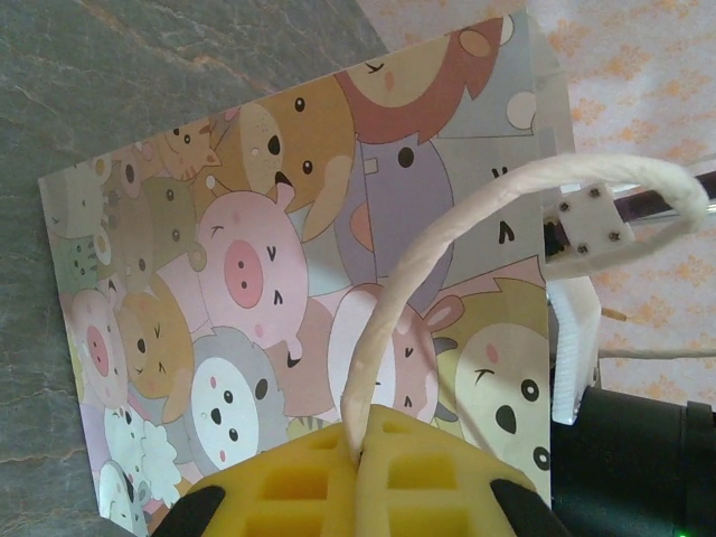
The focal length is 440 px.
**Is the paper bag at column 313, row 257 or is the point at column 442, row 235 the farther one from the camera?**
the paper bag at column 313, row 257

**Is the point at column 93, row 188 or is the point at column 403, row 474 the farther one from the camera?**
the point at column 93, row 188

**Is the point at column 455, row 41 or is the point at column 134, row 238 the farther one from the camera?**
the point at column 134, row 238

**Is the point at column 515, row 461 or is the point at column 300, row 322 the farther one from the camera?**
the point at column 300, row 322

**need distance the point at column 93, row 188 to the paper bag at column 313, row 257
Use inches.**
5.7 in

**Let me check the distance from the point at column 455, row 41 to the point at column 403, row 474. Use inches.**
4.2 in

